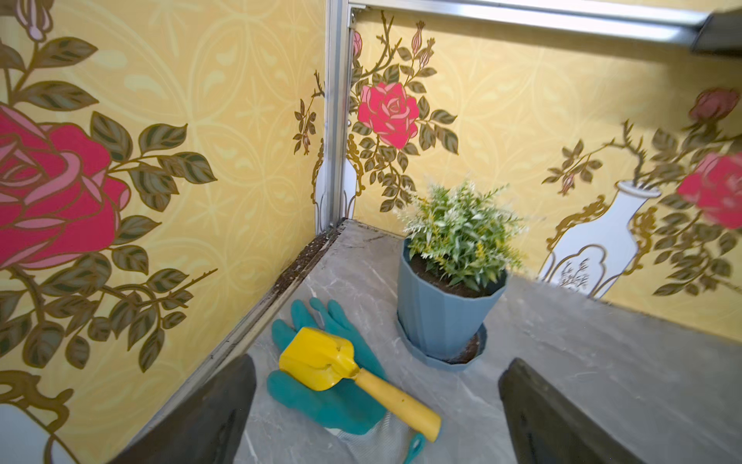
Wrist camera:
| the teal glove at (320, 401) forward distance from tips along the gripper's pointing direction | 0.105 metres |
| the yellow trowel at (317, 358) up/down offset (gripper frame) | 0.179 metres down |
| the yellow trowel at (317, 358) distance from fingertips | 0.238 metres |
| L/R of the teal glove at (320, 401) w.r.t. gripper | Left |
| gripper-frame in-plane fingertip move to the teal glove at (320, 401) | 0.055 metres left, then 0.194 metres down |
